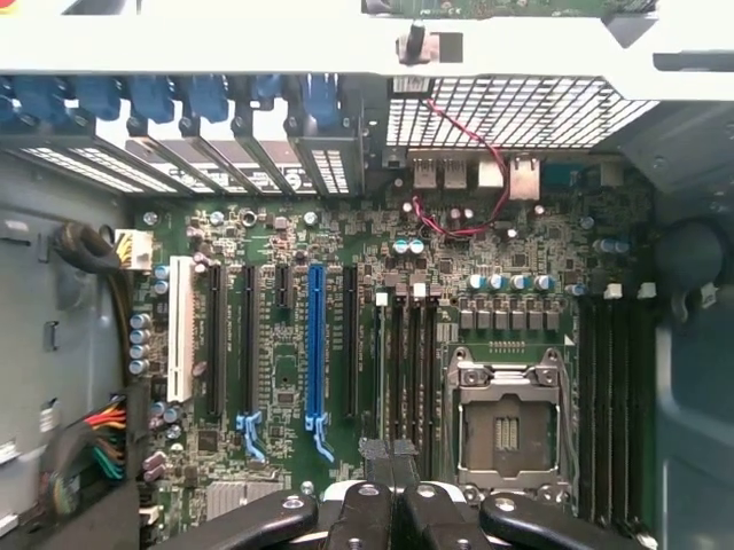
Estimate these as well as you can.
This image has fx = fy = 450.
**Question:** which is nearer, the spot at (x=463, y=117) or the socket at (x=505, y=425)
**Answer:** the spot at (x=463, y=117)

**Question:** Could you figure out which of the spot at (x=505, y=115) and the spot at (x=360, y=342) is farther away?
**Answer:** the spot at (x=360, y=342)

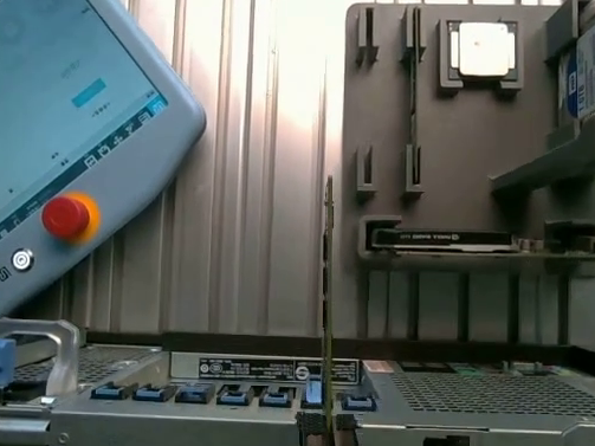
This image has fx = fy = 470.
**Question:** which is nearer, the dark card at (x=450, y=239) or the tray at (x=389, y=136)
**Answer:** the dark card

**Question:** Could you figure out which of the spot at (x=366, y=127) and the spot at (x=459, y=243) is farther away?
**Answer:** the spot at (x=366, y=127)

